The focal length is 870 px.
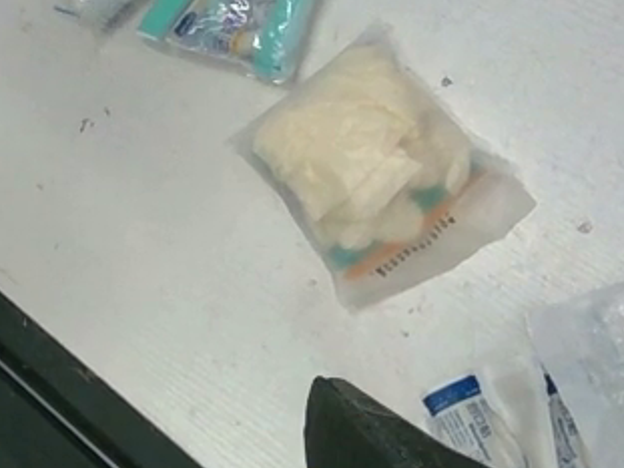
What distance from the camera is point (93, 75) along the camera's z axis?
1.649 feet

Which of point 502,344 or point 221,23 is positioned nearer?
point 502,344

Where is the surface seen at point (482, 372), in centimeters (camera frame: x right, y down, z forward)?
(7.2, 6.1, 40.0)

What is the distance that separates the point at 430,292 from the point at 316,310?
0.054 m

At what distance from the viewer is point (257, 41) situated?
45.8cm

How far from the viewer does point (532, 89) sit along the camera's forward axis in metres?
0.431

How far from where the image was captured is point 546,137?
424 millimetres

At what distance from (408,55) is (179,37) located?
0.121 metres

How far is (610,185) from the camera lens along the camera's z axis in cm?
41.1

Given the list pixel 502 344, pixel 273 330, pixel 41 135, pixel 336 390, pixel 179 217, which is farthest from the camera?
pixel 41 135

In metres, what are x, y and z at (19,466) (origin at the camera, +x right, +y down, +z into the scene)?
(-0.162, 0.129, 0.459)

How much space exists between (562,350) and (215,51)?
22.6 cm

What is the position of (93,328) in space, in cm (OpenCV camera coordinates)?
(-12.0, 5.2, 46.7)

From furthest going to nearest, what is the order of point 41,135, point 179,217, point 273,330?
point 41,135 > point 179,217 > point 273,330

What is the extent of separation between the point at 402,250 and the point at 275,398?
94 mm

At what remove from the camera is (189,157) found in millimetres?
472

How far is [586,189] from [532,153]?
28mm

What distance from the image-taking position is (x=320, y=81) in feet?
1.438

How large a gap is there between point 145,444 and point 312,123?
0.604 feet

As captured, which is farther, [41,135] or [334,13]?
[41,135]

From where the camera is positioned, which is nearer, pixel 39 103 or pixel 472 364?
pixel 472 364

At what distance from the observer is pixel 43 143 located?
503 millimetres

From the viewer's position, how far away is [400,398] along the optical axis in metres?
0.414
